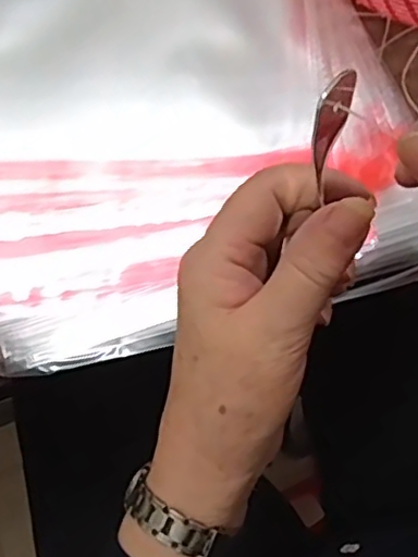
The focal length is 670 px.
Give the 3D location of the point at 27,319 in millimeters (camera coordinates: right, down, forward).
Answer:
(-86, 20, 316)

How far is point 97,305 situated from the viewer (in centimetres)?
31.8

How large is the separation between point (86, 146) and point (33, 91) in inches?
1.67

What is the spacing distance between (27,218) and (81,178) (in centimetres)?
3.4

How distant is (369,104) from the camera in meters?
0.345

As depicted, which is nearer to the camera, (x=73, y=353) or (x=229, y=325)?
(x=229, y=325)

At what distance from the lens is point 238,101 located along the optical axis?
1.157 ft

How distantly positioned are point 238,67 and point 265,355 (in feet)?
0.614

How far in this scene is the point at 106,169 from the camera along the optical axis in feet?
1.125

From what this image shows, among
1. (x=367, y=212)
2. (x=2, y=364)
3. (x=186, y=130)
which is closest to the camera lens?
(x=367, y=212)

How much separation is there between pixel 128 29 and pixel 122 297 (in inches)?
5.93

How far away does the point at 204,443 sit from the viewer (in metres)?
0.240

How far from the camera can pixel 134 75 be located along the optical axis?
36.2 centimetres

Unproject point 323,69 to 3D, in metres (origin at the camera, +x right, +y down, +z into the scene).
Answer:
(0.059, -0.107, 0.351)

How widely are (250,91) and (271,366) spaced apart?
0.573ft

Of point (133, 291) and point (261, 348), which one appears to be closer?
point (261, 348)

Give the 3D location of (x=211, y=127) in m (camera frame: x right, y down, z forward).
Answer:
(0.001, -0.077, 0.348)

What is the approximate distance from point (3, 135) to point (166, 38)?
10.1 cm

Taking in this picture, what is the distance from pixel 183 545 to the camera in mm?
245

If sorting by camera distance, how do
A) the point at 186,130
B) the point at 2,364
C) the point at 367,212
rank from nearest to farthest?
the point at 367,212
the point at 2,364
the point at 186,130

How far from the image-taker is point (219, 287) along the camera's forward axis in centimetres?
24.6

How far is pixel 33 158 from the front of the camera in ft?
1.129

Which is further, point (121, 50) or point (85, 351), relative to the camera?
point (121, 50)
